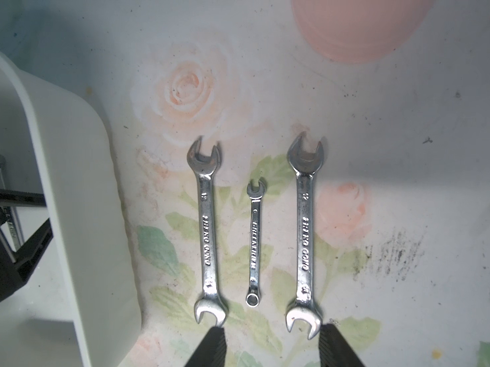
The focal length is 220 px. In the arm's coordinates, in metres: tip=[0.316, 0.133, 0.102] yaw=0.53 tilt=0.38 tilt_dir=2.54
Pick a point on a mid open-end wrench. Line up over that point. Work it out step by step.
Mid open-end wrench: pixel (253, 298)
Where the gripper would land: (284, 256)
Gap right in the picture ≈ -0.027 m
Gap up in the picture ≈ -0.036 m
Picture right, in the arm's axes = (cos(yaw), sin(yaw)) = (cos(0.53), sin(0.53)) = (0.863, 0.506)
Picture up, in the arm's axes = (-sin(yaw), cos(yaw)) = (-0.506, 0.863)
Move = gap right * picture right + gap up * picture up = -0.027 * (0.863, 0.506) + (-0.036) * (-0.506, 0.863) = (-0.005, -0.045) m
Target = tip + move = (0.316, 0.133) + (-0.005, -0.045) = (0.311, 0.088) m
Distance to move = sqrt((-0.005)^2 + (-0.045)^2) = 0.045 m
Lined up before the move (within 0.02 m)? 0.045 >= 0.02, so no
